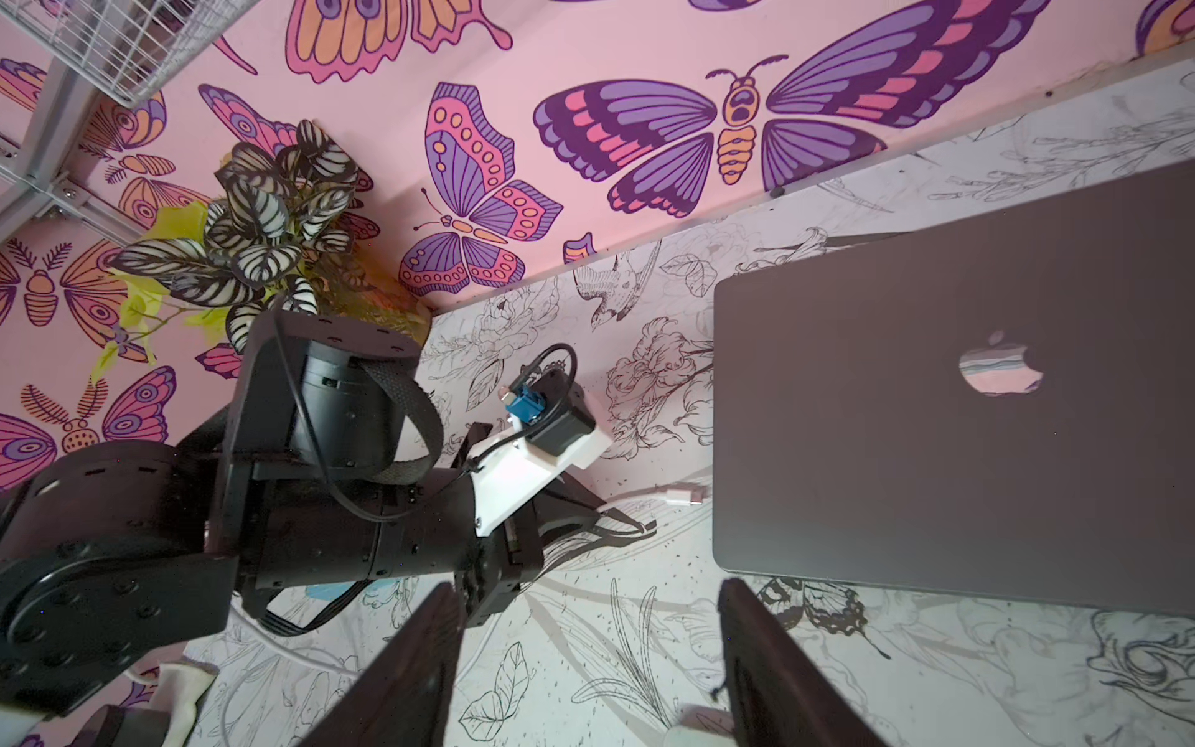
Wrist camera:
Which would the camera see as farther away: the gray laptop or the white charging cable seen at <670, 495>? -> The white charging cable.
